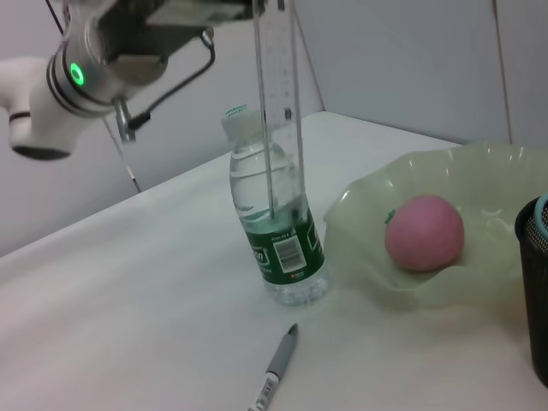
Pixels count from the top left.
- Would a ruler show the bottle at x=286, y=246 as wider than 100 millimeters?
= no
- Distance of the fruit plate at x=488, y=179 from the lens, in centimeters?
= 49.4
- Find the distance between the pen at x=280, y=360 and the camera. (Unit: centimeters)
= 39.8
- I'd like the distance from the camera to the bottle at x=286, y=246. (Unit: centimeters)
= 42.7
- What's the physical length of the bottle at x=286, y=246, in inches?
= 7.0
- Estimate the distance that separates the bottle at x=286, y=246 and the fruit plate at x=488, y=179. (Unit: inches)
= 8.3
